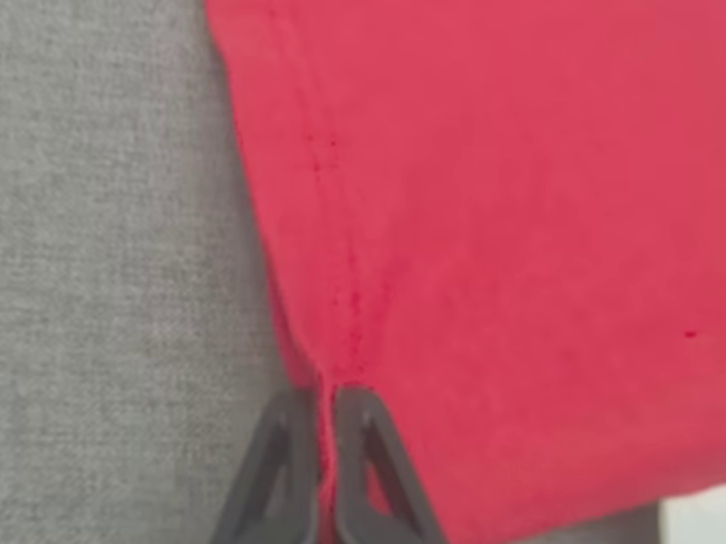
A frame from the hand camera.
Relative to the camera, point 84,452 sits at a depth of 11 cm.
Point 245,98 has a depth from the camera of 14 cm.
The straight-line distance between point 591,216 and point 391,323 is 5 cm.
The depth of point 591,216 minus the depth of point 193,408 comes out to 3 cm.
